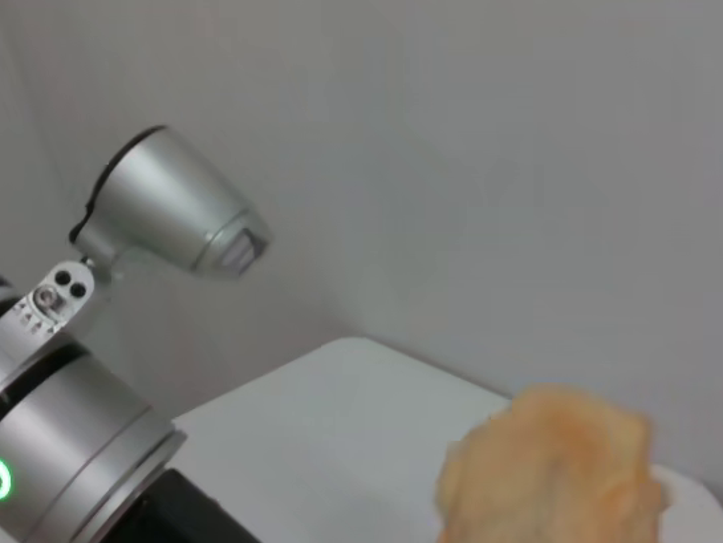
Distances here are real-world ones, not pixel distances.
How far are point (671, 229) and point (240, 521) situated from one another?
323 mm

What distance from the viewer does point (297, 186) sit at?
26.59 inches

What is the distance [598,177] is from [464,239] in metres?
0.134

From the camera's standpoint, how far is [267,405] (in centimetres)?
67.0

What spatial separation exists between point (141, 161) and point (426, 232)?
35.2 cm

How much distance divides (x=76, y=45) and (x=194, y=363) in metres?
0.416

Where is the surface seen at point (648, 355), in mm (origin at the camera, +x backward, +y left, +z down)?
(-455, -162, 47)

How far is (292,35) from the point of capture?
0.585 metres

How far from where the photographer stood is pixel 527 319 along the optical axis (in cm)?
52.9

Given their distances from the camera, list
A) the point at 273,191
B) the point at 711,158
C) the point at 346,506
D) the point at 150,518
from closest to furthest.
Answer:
the point at 150,518
the point at 711,158
the point at 346,506
the point at 273,191

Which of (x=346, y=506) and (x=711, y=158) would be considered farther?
(x=346, y=506)

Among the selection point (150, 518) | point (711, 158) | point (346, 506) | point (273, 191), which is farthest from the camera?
point (273, 191)

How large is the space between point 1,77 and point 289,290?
1.702ft

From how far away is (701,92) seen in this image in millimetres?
358

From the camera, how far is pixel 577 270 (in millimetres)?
471

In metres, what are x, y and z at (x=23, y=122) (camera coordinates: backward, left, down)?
(-1.056, 0.438, -0.192)

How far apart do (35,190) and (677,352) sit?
3.037ft

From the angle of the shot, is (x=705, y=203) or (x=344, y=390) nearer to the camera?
(x=705, y=203)

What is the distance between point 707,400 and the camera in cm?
43.4

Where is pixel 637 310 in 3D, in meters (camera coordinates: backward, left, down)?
(-0.446, -0.153, 0.021)

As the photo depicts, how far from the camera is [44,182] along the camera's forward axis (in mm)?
1116

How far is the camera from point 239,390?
0.704 metres
